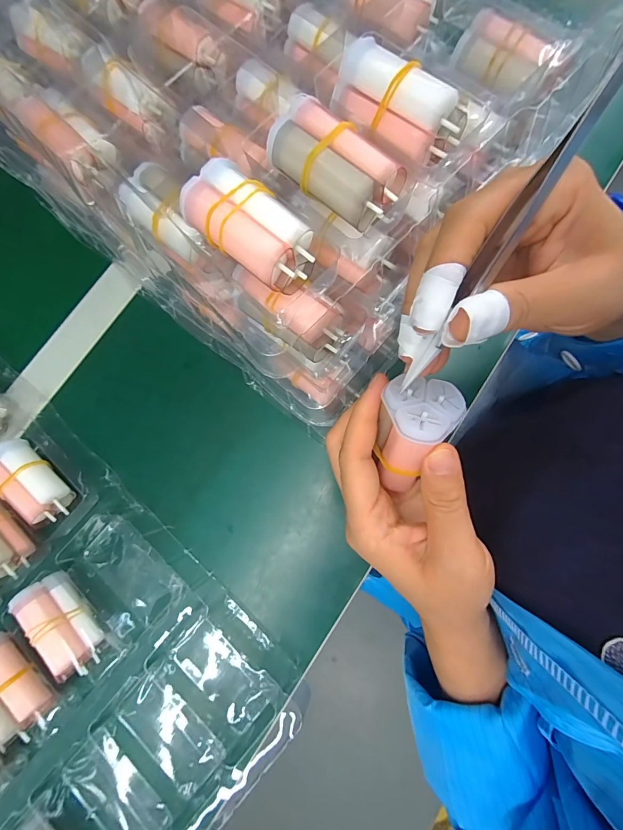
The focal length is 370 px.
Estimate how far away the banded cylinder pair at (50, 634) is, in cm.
25.4
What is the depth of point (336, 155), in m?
0.170
